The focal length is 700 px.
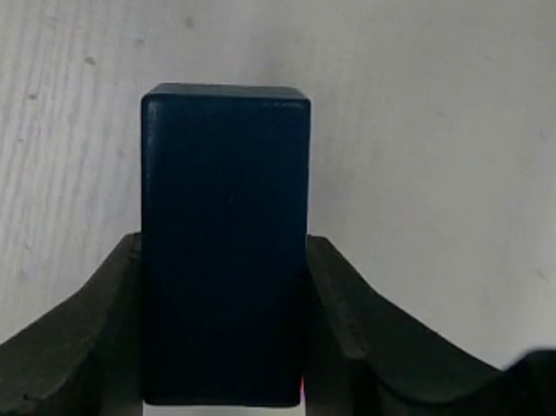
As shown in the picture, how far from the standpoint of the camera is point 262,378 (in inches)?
5.20

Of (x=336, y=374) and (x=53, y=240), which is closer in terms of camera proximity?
(x=336, y=374)

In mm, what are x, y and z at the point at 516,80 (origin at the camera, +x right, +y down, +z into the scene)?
(69, -37, 202)

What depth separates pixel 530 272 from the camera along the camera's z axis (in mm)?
215

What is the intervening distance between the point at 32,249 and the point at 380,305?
0.141 metres

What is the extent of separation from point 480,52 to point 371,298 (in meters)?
0.120

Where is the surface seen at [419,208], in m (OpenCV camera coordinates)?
(0.042, 0.000, 0.211)

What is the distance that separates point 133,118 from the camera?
0.202 meters

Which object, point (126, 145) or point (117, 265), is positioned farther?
point (126, 145)

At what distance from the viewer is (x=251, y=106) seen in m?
0.123

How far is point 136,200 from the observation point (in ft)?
0.681

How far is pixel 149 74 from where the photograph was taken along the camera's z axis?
0.199 metres

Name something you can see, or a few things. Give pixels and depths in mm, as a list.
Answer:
- dark blue bar (225, 226): 126 mm

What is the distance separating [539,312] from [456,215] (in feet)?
0.132

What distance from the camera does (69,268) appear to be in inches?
8.37

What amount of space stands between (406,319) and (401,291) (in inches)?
4.85

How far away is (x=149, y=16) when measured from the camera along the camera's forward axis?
196 millimetres

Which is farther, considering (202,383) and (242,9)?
(242,9)
